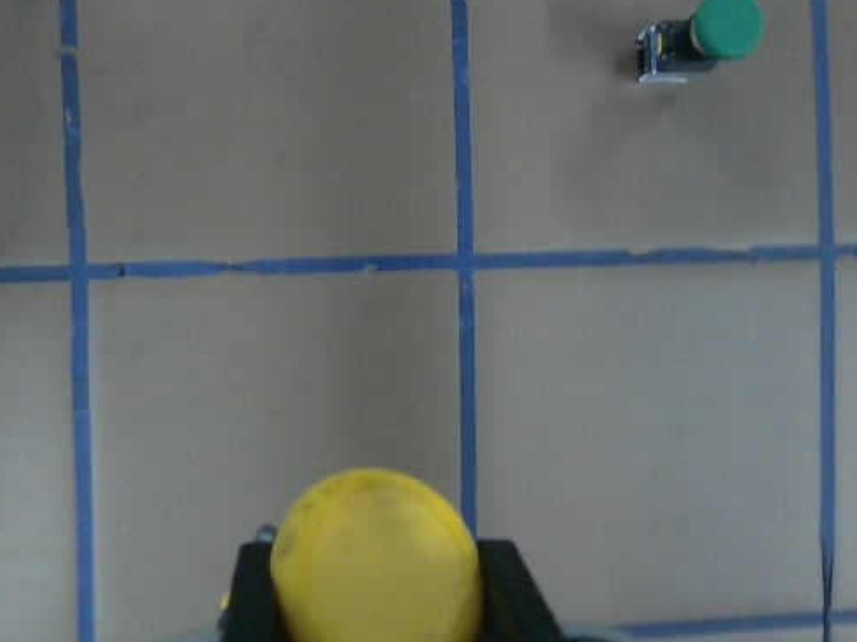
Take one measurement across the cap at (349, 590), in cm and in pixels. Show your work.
True size ≈ 3.6 cm
Edge pixels: (277, 599), (478, 576)
Apparent size = √((478 - 277)² + (599 - 576)²) = 202 px
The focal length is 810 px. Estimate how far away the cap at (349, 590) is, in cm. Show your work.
Depth = focal length × true size / apparent size = 810 × 3.6 / 202 = 14.4 cm
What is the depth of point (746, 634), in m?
0.529
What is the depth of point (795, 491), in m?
0.530
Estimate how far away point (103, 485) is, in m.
0.498
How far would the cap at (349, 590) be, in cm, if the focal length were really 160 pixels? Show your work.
Depth = focal length × true size / apparent size = 160 × 3.6 / 202 = 2.9 cm
